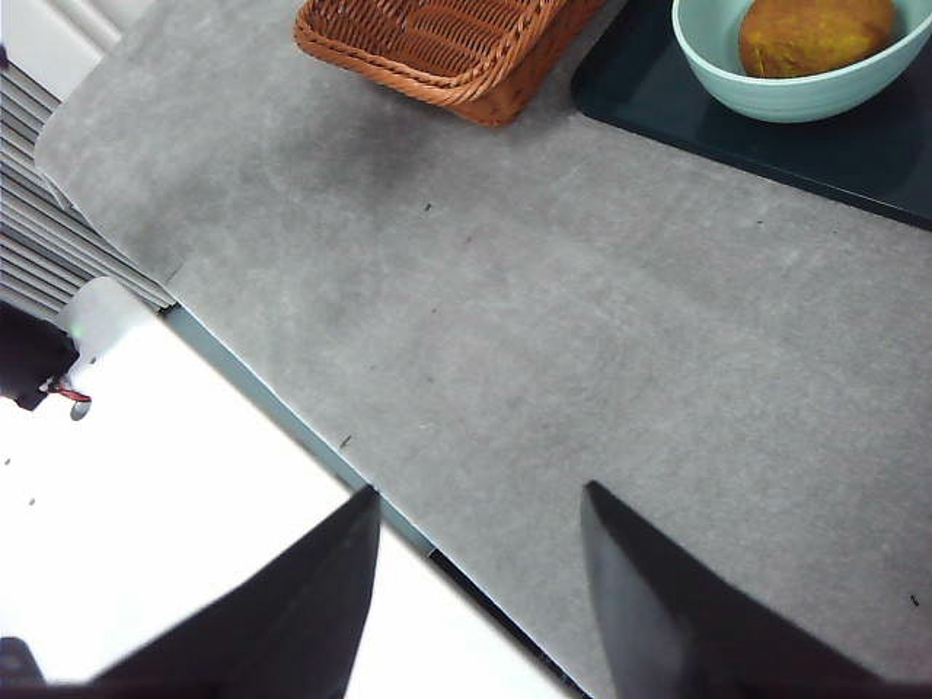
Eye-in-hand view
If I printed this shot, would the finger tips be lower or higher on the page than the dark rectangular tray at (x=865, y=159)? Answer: lower
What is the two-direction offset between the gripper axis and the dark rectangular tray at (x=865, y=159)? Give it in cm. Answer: right 18.6 centimeters and up 4.2 centimeters
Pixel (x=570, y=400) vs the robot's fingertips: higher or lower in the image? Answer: higher
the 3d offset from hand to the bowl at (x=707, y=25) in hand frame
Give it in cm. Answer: right 11.9 centimeters, up 10.4 centimeters and forward 27.6 centimeters
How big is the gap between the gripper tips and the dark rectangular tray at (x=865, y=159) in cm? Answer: 29.5 centimeters
